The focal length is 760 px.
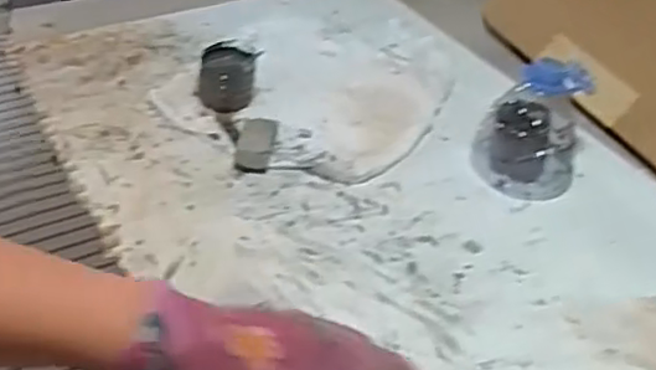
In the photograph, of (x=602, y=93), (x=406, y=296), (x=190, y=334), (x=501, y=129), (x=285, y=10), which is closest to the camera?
(x=190, y=334)

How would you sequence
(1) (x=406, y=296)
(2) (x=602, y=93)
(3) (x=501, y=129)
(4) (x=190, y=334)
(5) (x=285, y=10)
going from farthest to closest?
1. (5) (x=285, y=10)
2. (2) (x=602, y=93)
3. (3) (x=501, y=129)
4. (1) (x=406, y=296)
5. (4) (x=190, y=334)

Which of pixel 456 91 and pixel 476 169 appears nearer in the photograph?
pixel 476 169

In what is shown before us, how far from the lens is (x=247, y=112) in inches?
34.74

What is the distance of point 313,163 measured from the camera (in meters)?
0.82

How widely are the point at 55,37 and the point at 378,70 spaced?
0.44 meters

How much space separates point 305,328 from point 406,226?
1.254 ft

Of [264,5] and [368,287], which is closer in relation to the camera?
[368,287]

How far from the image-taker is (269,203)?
0.78m

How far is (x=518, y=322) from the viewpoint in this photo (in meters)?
0.71

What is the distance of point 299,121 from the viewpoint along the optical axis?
0.89 meters

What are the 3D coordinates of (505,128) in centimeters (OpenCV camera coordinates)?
(18.0, -6.1, 82.0)

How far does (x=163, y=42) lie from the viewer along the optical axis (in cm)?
100.5

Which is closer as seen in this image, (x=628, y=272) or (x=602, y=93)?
(x=628, y=272)

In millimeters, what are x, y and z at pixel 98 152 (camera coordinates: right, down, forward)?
(-251, -35, 813)

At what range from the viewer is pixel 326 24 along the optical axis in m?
1.08

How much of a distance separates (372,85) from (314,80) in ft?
0.24

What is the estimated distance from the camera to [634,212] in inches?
32.97

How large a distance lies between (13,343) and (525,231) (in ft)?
1.83

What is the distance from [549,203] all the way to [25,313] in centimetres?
60.9

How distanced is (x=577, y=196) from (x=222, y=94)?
0.40 metres

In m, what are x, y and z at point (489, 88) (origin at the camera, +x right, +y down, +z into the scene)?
(0.205, -0.128, 1.019)

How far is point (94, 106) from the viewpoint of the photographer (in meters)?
0.89
